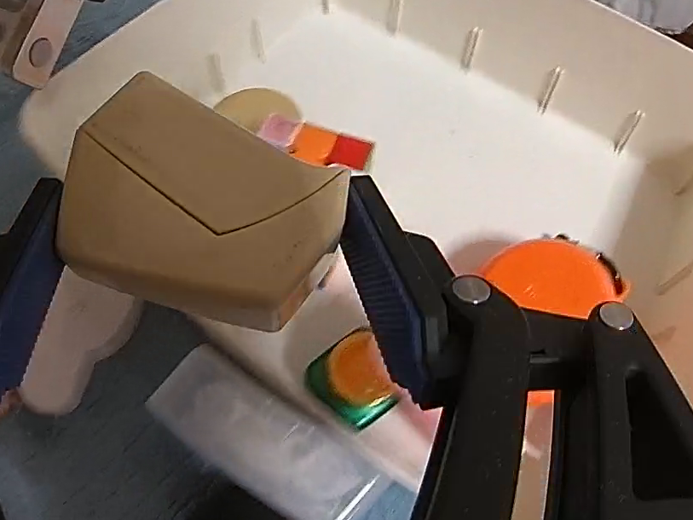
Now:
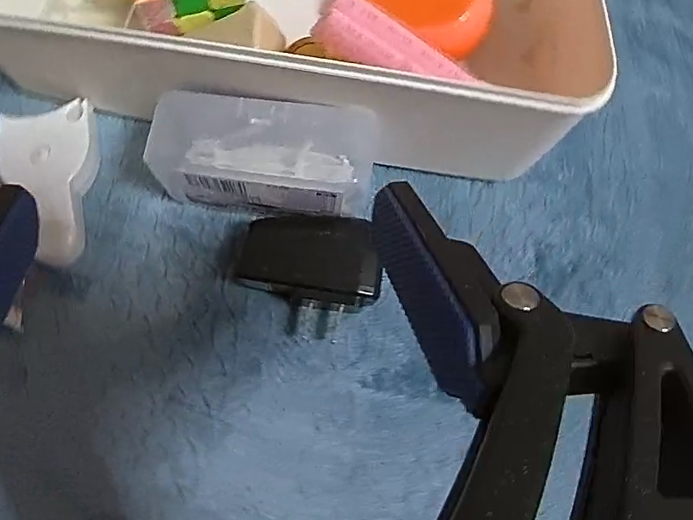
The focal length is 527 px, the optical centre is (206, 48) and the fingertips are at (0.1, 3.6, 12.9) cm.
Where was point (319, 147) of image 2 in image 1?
[315, 483]
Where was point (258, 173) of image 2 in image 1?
[243, 477]
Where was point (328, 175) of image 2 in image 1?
[307, 513]
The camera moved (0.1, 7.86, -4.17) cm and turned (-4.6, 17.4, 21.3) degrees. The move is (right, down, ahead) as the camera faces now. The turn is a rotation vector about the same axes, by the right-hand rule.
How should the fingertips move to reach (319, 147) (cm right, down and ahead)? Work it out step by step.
Same point in image 1: (315, 483)
Lens distortion: too large to triangulate
Depth by eye ≈ 18.8 cm
Right of the camera = (x - centre x) · depth / focal length = (319 - 206) · 18.8 / 527 = 4.0 cm
Down from the camera = (y - centre y) · depth / focal length = (147 - 48) · 18.8 / 527 = 3.5 cm
Offset = (right, down, depth) - fingertips = (4.0, 3.5, 18.8) - (0.1, 3.6, 12.9) = (3.9, -0.1, 5.9) cm
Between the fingers? no
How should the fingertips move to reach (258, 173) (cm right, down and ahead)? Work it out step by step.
Same point in image 1: (243, 477)
Lens distortion: too large to triangulate
Depth by eye ≈ 18.9 cm
Right of the camera = (x - centre x) · depth / focal length = (258 - 206) · 18.9 / 527 = 1.9 cm
Down from the camera = (y - centre y) · depth / focal length = (173 - 48) · 18.9 / 527 = 4.5 cm
Offset = (right, down, depth) - fingertips = (1.9, 4.5, 18.9) - (0.1, 3.6, 12.9) = (1.8, 0.9, 6.0) cm
Between the fingers? no
